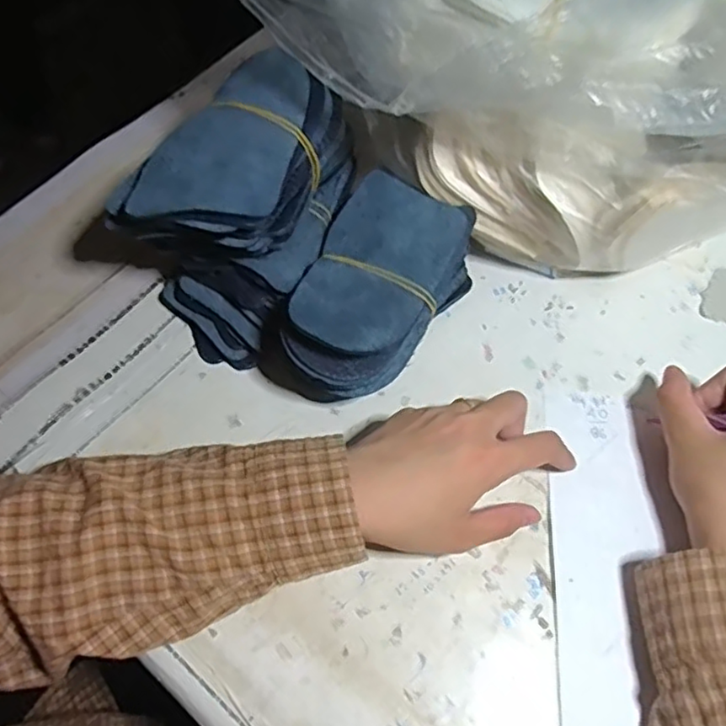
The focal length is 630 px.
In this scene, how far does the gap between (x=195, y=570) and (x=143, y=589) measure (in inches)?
1.11

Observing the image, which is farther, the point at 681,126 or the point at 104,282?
the point at 104,282

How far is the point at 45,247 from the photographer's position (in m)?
0.444

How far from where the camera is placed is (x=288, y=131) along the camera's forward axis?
14.26 inches

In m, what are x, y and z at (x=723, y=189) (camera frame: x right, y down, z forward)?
(0.199, -0.096, 0.361)

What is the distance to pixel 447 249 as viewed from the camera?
14.82 inches

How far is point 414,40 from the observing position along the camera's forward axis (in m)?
0.335

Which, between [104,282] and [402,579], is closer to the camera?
[402,579]

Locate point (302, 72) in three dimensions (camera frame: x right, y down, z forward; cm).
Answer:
(-3.6, -17.2, 37.4)

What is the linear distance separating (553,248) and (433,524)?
208 mm

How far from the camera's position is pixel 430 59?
1.084ft

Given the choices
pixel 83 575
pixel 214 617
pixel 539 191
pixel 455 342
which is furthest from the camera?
pixel 455 342

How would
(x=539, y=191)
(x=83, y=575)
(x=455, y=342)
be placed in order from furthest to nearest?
(x=455, y=342)
(x=539, y=191)
(x=83, y=575)

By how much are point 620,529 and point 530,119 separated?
23.4 cm

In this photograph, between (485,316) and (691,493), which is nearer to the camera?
(691,493)

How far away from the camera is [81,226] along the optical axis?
0.462 meters

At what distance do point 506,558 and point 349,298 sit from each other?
6.71 inches

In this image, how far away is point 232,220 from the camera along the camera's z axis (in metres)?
0.329

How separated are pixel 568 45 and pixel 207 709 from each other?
37.9cm

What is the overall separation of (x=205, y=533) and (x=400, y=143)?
0.260 meters

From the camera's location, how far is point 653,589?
0.323 metres

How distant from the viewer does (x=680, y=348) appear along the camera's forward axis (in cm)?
42.3

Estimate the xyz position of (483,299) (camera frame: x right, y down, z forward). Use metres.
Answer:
(0.082, -0.044, 0.437)
